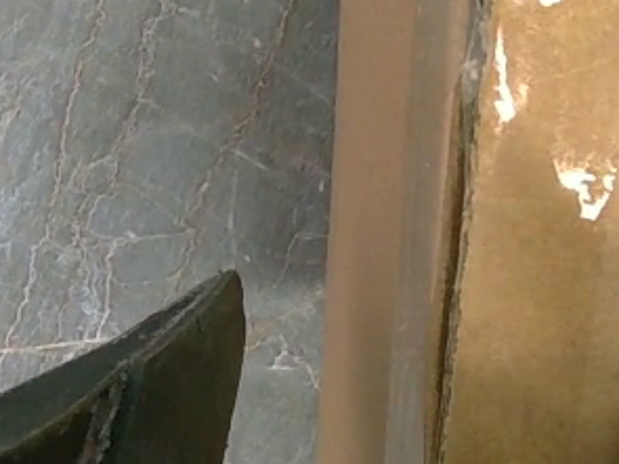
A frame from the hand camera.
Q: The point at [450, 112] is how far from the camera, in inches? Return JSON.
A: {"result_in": 3.5}
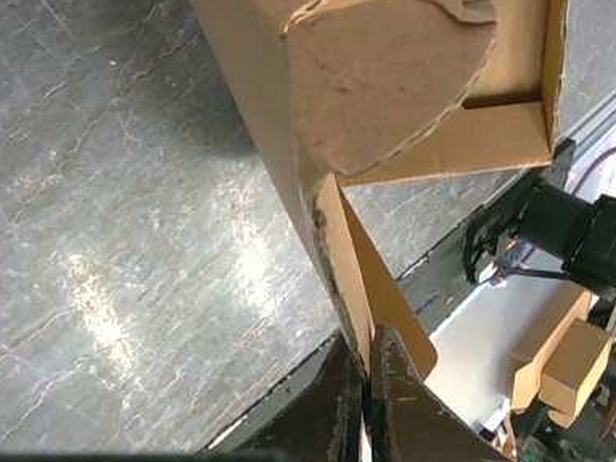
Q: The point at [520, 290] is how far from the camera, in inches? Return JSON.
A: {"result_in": 30.5}
